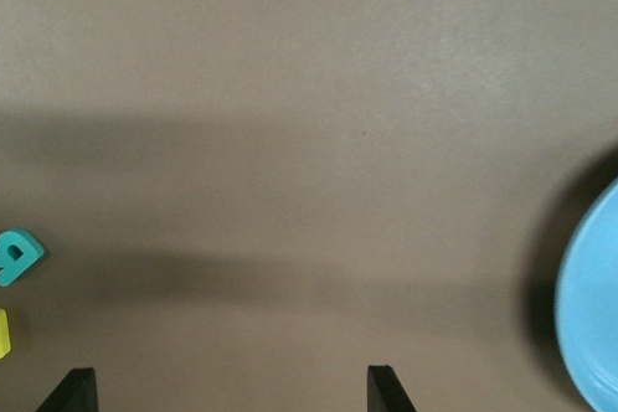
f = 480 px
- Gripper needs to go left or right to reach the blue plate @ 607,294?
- Confirmed: right.
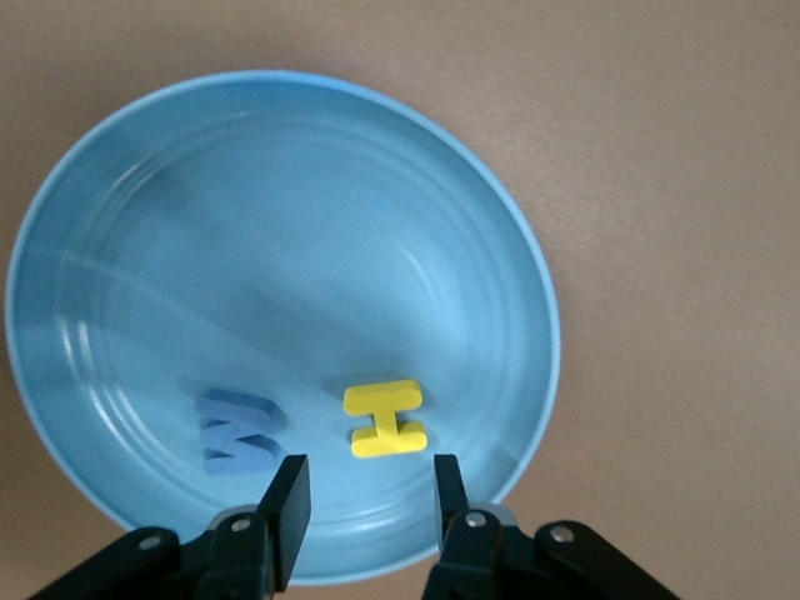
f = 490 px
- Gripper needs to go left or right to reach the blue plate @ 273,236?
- Confirmed: left.
